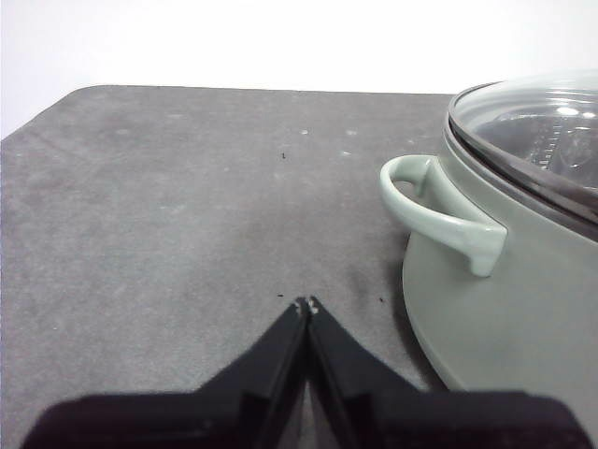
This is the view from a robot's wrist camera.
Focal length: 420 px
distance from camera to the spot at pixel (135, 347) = 26.4 centimeters.
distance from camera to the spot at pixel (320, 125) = 59.9 centimeters.
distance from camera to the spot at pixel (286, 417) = 9.3 centimeters.
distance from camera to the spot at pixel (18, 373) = 24.5 centimeters.
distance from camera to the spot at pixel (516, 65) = 75.1 centimeters.
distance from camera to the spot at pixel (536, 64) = 75.1 centimeters.
